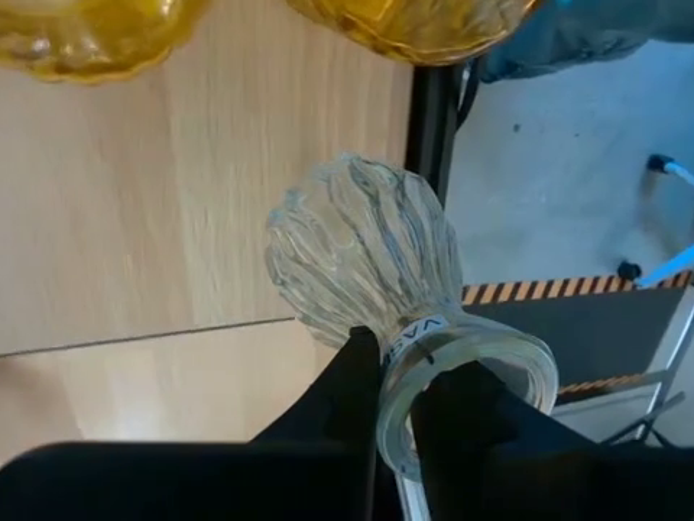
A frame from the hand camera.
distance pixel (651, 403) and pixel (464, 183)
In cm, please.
About 145.9 cm apart.
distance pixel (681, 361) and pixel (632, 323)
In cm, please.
About 38.0 cm apart.
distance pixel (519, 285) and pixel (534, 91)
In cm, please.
About 55.9 cm apart.
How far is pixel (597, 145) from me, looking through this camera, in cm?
Pixel (597, 145) sits about 125.9 cm away.
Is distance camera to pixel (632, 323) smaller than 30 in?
No
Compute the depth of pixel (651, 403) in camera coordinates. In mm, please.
1934 mm, roughly.
